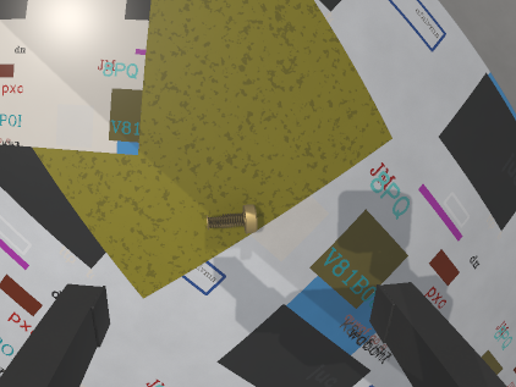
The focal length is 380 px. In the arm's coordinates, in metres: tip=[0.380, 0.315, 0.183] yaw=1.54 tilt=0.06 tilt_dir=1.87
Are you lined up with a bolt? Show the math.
Bolt: at (236, 220)
Spot straight below the gripper: (219, 202)
Offset right in the picture ≈ 0.010 m
Offset up in the picture ≈ -0.009 m
Picture right, in the arm's axes = (cos(yaw), sin(yaw)) = (cos(1.54), sin(1.54)) = (0.031, 1.000)
Picture up, in the arm's axes = (-sin(yaw), cos(yaw)) = (-1.000, 0.031)
Move = offset right * picture right + offset up * picture up = 0.010 * (0.031, 1.000) + (-0.009) * (-1.000, 0.031) = (0.009, 0.010) m
Target = tip + move = (0.380, 0.315) + (0.009, 0.010) = (0.389, 0.325) m
Distance to move = sqrt(0.009^2 + 0.010^2) = 0.013 m
Lined up (within 0.02 m)? 0.013 < 0.02, so yes
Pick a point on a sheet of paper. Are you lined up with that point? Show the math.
Sheet of paper: at (31, 9)
Spot straight below the gripper: (219, 202)
Offset right in the picture ≈ -0.130 m
Offset up in the picture ≈ 0.134 m
Picture right, in the arm's axes = (cos(yaw), sin(yaw)) = (cos(1.54), sin(1.54)) = (0.031, 1.000)
Picture up, in the arm's axes = (-sin(yaw), cos(yaw)) = (-1.000, 0.031)
Move = offset right * picture right + offset up * picture up = -0.130 * (0.031, 1.000) + 0.134 * (-1.000, 0.031) = (-0.138, -0.126) m
Target = tip + move = (0.380, 0.315) + (-0.138, -0.126) = (0.242, 0.189) m
Distance to move = sqrt((-0.138)^2 + (-0.126)^2) = 0.187 m
Lined up (within 0.02 m)? 0.187 >= 0.02, so no
